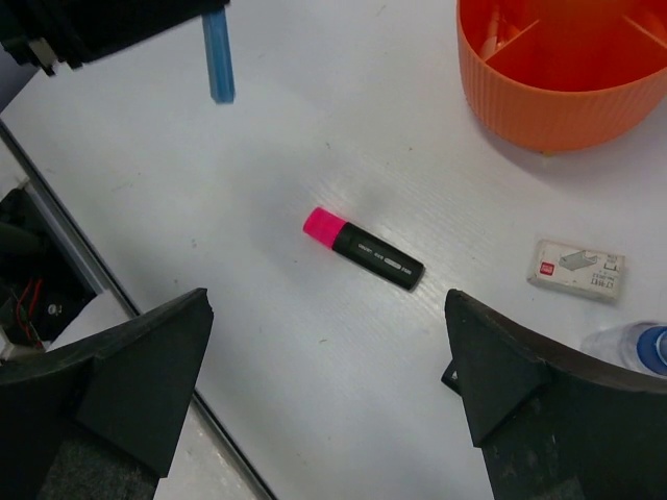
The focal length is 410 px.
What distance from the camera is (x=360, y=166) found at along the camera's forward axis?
0.364m

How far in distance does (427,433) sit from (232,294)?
19.9cm

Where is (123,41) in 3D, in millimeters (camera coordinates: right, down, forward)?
(-106, -99, 195)

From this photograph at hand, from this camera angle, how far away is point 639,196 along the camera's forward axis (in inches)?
11.44

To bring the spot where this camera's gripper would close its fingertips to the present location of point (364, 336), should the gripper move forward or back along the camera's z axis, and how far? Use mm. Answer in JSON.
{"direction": "forward", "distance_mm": 174}

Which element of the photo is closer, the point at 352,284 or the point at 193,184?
the point at 352,284

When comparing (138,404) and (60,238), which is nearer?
(138,404)

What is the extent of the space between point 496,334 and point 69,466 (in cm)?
9.3

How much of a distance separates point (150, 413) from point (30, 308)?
42.4 cm

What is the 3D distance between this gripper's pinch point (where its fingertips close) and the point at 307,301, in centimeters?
19.8

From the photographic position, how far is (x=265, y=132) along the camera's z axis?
1.330ft

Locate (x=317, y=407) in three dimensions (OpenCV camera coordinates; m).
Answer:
(-0.020, 0.126, 0.319)

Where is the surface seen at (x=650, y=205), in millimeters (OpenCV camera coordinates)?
(218, -29, 287)

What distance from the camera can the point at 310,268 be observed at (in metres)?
0.352

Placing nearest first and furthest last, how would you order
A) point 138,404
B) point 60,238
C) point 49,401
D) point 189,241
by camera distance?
point 49,401
point 138,404
point 189,241
point 60,238

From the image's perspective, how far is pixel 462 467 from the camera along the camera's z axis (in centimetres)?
27.9

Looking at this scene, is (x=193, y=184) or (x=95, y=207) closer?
(x=193, y=184)

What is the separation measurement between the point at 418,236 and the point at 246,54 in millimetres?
283

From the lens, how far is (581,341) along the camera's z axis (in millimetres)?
277

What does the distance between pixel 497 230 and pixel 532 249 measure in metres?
0.028

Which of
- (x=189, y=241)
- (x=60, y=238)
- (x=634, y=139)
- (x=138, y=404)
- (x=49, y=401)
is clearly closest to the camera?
(x=49, y=401)

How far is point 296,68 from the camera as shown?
0.416m

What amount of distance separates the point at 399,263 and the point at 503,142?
5.17 inches

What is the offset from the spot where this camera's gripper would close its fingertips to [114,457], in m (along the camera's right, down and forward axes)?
(-0.044, 0.027, -0.061)

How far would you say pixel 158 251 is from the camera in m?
0.407

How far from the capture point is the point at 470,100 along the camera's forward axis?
31.1 cm

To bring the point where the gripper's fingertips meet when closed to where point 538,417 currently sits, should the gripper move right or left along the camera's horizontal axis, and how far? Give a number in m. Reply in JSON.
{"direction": "right", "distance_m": 0.043}
